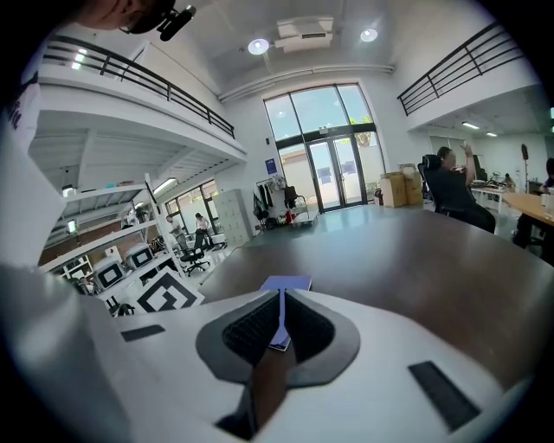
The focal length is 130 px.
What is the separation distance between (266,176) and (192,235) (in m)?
4.19

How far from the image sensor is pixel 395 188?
280.8 centimetres

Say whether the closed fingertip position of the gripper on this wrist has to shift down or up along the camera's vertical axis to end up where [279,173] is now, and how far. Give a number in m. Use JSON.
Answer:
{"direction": "up", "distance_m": 1.688}

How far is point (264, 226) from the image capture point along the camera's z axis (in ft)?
13.88

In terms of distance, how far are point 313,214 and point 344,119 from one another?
3439 millimetres

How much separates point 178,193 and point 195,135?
12.728 ft

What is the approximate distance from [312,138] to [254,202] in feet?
9.32

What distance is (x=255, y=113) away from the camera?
3.55 meters

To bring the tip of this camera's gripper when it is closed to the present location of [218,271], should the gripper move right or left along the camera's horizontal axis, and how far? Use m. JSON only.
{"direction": "left", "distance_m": 0.303}

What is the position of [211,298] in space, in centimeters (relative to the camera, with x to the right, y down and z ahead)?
(-25.3, 27.4, 41.1)

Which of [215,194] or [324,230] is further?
[215,194]

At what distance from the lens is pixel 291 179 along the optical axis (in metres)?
4.23

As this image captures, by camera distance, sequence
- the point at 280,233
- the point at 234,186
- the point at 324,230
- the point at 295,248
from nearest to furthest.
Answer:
the point at 295,248
the point at 324,230
the point at 280,233
the point at 234,186

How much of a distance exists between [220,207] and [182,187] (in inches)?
87.62

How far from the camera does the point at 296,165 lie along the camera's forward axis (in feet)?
13.41

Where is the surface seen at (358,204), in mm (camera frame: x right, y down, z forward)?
(2729, -699, 4099)

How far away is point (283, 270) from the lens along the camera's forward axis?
49.2 cm

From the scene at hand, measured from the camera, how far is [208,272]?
2.81 m

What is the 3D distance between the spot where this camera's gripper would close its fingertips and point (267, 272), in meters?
0.43

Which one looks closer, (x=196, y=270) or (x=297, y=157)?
(x=196, y=270)

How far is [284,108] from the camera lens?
3588 millimetres

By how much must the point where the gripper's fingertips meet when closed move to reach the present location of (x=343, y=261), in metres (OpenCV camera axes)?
(0.237, 0.082, 0.332)

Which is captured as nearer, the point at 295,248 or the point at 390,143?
the point at 295,248

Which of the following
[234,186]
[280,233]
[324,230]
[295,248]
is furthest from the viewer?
[234,186]

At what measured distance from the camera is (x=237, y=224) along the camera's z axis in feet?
13.74

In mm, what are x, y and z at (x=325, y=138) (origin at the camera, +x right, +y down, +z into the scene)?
(1503, -2825, 3701)

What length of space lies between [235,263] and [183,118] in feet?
8.11
